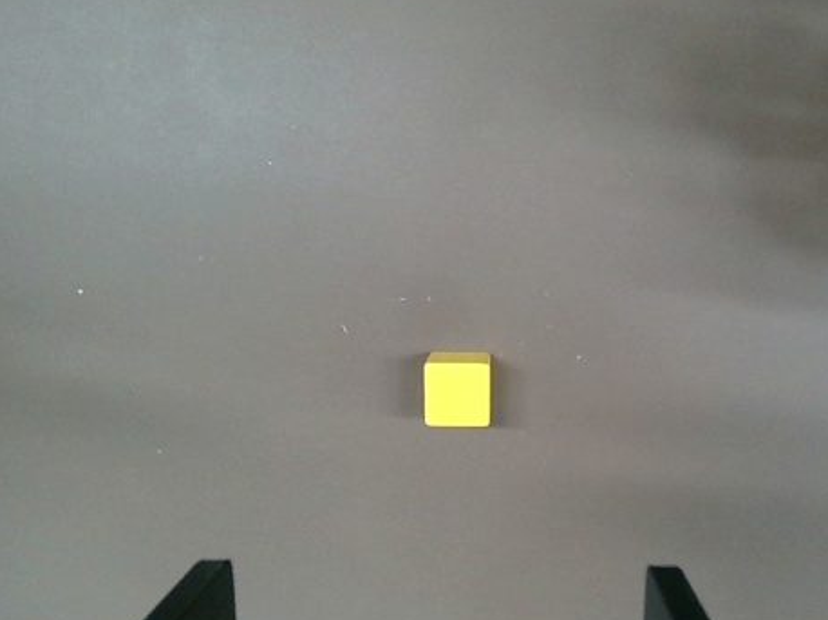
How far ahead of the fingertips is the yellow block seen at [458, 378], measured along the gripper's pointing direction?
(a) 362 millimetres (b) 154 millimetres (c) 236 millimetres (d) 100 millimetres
(a) 362 millimetres
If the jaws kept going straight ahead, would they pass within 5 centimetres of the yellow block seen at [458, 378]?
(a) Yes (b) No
(a) Yes
